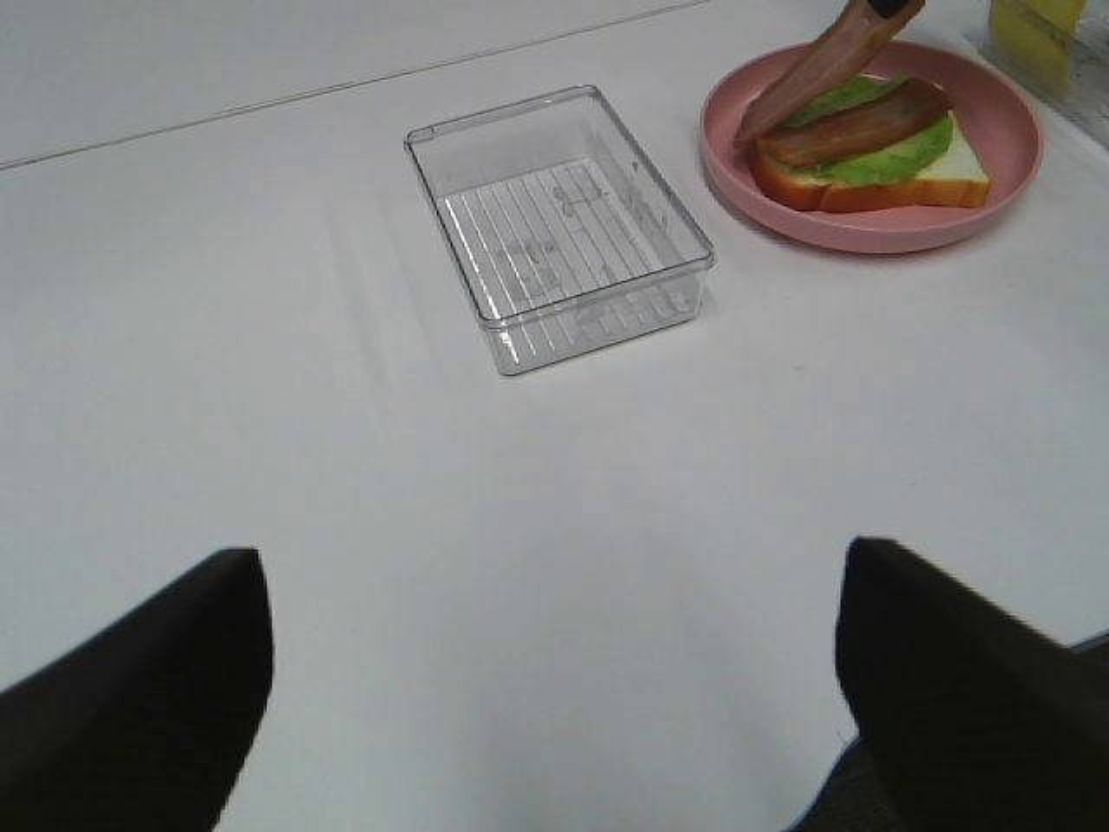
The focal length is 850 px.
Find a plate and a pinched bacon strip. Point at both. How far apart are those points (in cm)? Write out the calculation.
Plate: pixel (998, 122), depth ≈ 55.8 cm
Pinched bacon strip: pixel (863, 129), depth ≈ 54.2 cm
Offset in the image plane ≈ 9.3 cm
Depth offset = 55.8 − 54.2 = 1.6 cm
Straight-line distance = √(offset in the image plane² + depth offset²) = √(9.3² + 1.6²) = 9.4 cm
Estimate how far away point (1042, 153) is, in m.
0.515
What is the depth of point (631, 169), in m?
0.531
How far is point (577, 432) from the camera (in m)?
0.445
